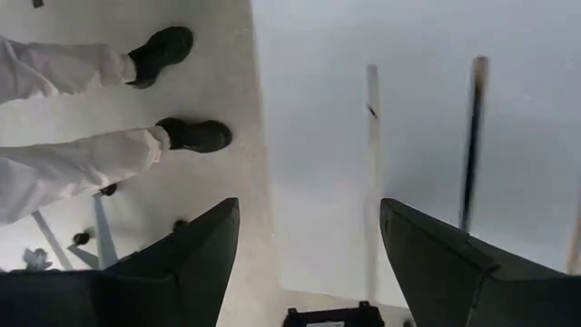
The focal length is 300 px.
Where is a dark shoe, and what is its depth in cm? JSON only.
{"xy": [166, 49], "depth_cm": 97.8}
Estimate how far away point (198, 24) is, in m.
0.979
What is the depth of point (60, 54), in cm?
77.4
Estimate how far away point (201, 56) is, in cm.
100.8
